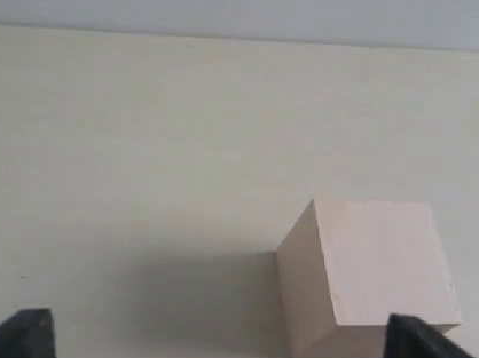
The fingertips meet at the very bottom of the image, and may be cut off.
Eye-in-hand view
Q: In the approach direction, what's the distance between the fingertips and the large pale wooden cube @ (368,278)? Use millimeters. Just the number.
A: 187
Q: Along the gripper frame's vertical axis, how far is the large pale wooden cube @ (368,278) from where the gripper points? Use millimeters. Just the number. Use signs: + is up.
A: -82
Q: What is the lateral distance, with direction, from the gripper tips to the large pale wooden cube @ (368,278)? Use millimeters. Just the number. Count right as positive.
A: +83
